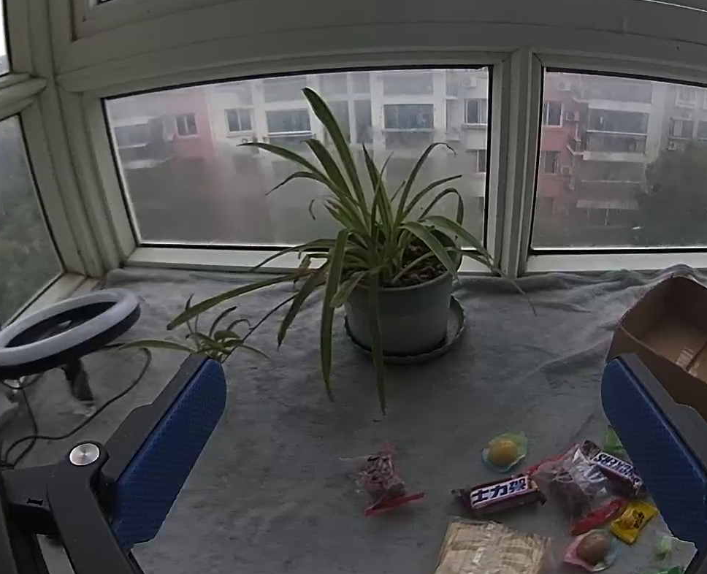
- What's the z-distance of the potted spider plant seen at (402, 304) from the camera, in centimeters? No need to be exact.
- 46 cm
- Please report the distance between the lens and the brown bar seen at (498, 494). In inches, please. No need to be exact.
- 13 in
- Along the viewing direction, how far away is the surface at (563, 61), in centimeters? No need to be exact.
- 45 cm
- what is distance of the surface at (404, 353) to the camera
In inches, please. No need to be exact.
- 20 in
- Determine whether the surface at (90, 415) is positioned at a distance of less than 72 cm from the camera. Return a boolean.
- true
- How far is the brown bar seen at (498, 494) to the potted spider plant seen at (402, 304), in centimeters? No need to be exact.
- 21 cm
